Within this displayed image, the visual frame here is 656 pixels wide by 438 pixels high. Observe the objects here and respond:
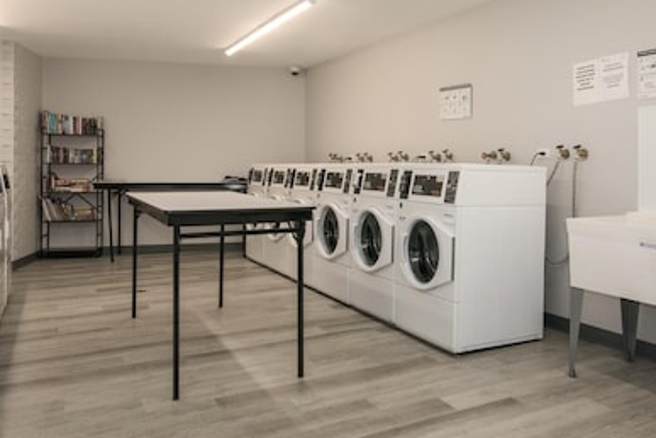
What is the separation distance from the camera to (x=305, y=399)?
9.46ft

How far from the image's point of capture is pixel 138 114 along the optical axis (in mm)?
7748

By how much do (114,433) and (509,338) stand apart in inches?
91.6

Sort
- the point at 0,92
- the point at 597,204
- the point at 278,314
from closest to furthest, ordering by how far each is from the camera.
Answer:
the point at 597,204
the point at 278,314
the point at 0,92

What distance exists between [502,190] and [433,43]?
7.46 ft

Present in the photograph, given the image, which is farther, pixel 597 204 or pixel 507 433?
pixel 597 204

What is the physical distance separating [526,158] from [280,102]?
15.6 feet

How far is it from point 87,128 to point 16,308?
321 cm

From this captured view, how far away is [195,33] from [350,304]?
3.30 meters

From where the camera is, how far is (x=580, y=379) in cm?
304

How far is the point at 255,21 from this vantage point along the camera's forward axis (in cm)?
548

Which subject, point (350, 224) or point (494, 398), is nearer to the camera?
point (494, 398)

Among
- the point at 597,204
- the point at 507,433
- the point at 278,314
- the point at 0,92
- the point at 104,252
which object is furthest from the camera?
the point at 104,252

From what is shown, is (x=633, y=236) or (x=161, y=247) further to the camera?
(x=161, y=247)

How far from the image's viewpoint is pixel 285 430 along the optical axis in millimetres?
2570

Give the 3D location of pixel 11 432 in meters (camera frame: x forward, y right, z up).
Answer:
(2.65, -1.33, -0.90)

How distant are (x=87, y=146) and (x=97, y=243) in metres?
1.25

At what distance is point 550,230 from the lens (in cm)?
402

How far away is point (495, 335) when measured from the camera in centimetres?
358

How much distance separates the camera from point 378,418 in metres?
2.65

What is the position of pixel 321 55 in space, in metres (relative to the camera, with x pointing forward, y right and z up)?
(7.07, -0.07, 2.05)

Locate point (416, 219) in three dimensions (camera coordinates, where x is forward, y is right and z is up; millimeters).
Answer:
(3772, 597, -4)

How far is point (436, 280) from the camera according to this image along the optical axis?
355cm
